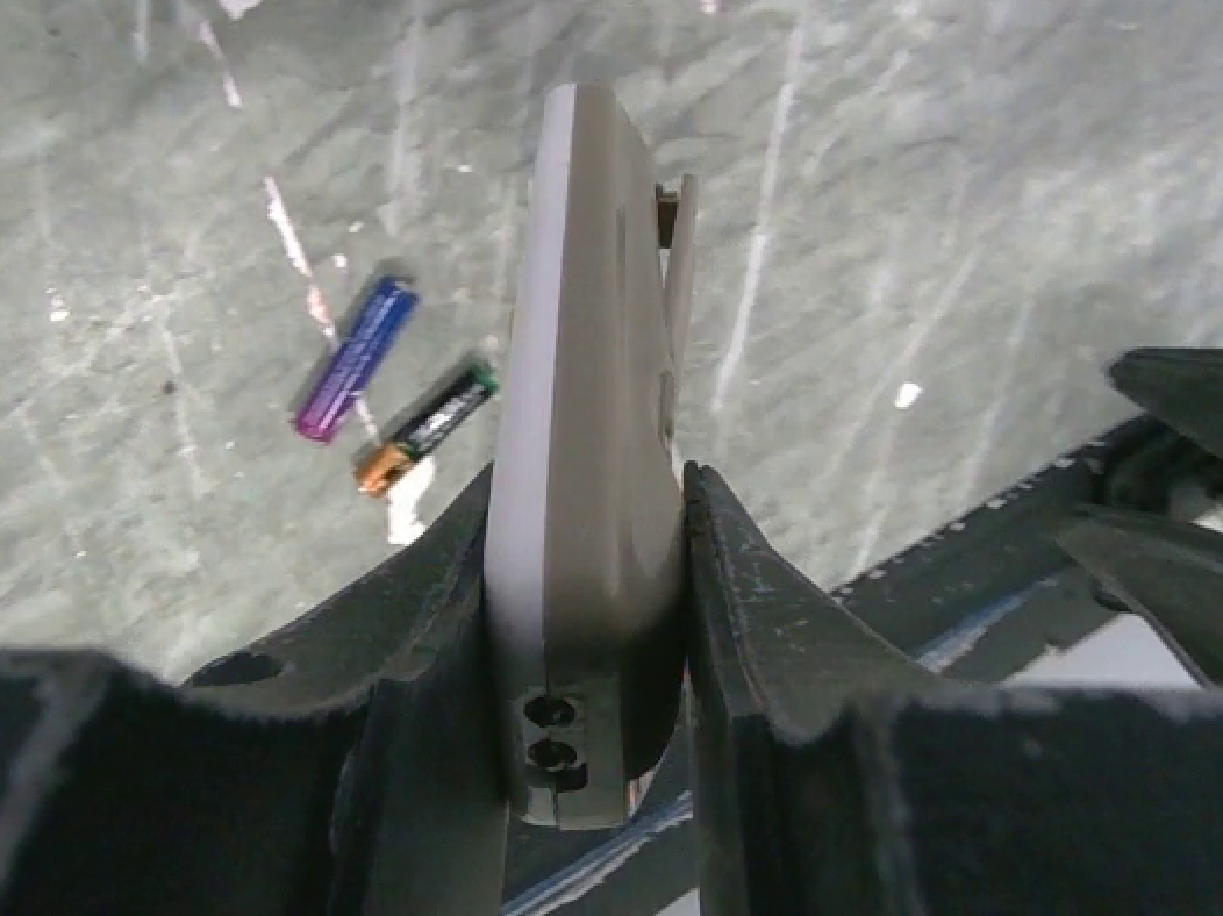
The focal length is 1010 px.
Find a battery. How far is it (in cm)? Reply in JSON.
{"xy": [468, 391], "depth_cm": 25.8}
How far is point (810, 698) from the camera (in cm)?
6.9
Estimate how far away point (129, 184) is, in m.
0.206
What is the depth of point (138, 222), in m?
0.210
